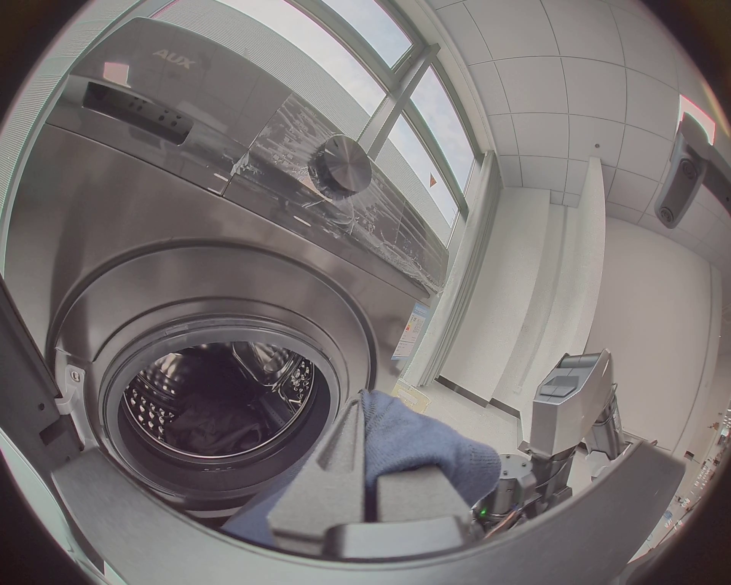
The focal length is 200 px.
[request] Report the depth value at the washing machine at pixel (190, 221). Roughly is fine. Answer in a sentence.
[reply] It's 110 mm away.
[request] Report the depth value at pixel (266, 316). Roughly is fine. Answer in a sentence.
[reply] It's 180 mm away.
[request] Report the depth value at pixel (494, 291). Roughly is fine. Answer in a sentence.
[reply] It's 2055 mm away.
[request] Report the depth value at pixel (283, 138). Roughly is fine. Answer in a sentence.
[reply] It's 128 mm away.
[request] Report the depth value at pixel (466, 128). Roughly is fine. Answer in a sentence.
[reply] It's 1617 mm away.
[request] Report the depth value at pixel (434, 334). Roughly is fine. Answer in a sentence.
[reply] It's 1818 mm away.
